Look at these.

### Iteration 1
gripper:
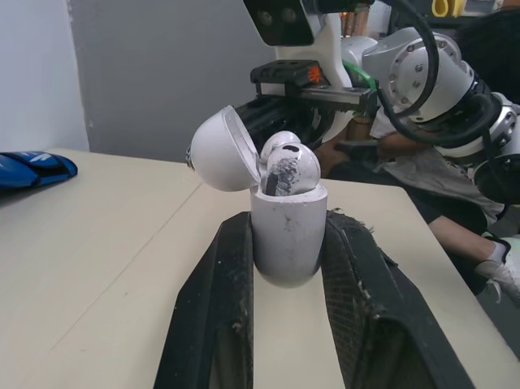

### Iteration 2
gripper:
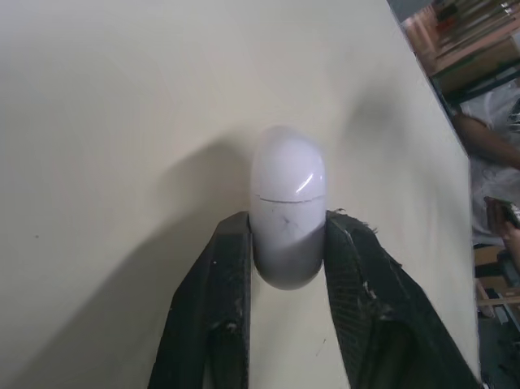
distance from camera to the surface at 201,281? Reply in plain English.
The camera is 0.066 metres from the surface at 201,281.
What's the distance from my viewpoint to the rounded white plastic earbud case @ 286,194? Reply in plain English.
0.078 metres.
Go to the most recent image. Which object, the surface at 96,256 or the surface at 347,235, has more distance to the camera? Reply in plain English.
That's the surface at 96,256.
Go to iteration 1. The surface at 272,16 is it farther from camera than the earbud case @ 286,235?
Yep.
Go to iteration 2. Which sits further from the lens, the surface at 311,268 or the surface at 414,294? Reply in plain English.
The surface at 311,268 is the farther one.
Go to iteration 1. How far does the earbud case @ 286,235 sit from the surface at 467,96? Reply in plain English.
Roughly 0.254 metres.
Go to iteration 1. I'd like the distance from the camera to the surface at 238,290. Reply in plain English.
Depth: 0.063 metres.
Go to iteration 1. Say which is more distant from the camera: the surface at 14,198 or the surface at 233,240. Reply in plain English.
The surface at 14,198 is the more distant one.
